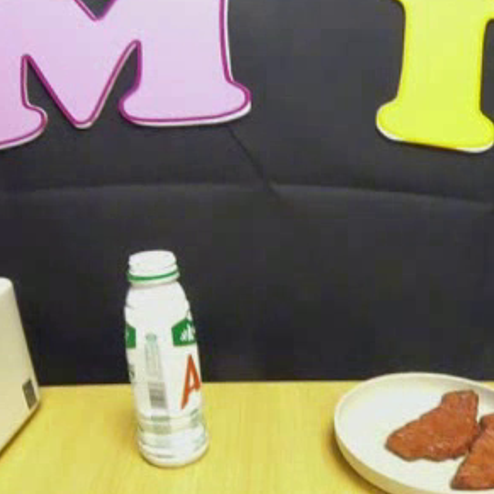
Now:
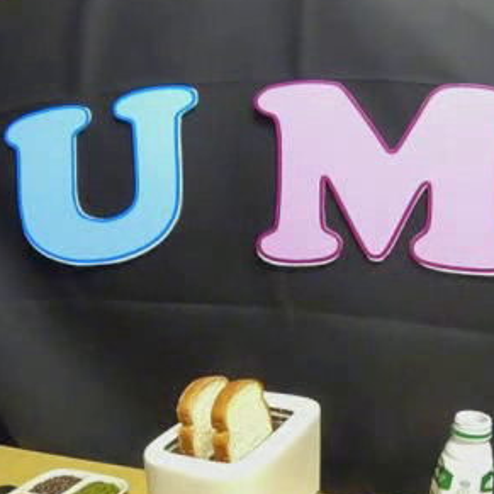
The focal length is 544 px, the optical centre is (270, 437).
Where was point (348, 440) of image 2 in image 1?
[96, 328]
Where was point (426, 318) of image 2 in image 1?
[149, 179]
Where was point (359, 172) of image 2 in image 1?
[61, 44]
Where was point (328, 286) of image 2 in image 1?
[41, 164]
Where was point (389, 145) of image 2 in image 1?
[95, 12]
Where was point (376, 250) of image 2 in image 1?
[82, 116]
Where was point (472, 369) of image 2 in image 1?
[209, 226]
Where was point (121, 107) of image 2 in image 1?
out of view
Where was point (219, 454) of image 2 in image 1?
out of view
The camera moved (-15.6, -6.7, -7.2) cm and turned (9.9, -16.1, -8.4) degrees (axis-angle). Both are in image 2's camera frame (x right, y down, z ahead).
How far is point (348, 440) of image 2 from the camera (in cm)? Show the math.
Same point in image 1: (96, 328)
Lens distortion: too large to triangulate
Depth by eye ~ 83.4 cm
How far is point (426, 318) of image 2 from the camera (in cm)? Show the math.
Same point in image 1: (149, 179)
Lens distortion: too large to triangulate
Depth by eye ~ 73.6 cm
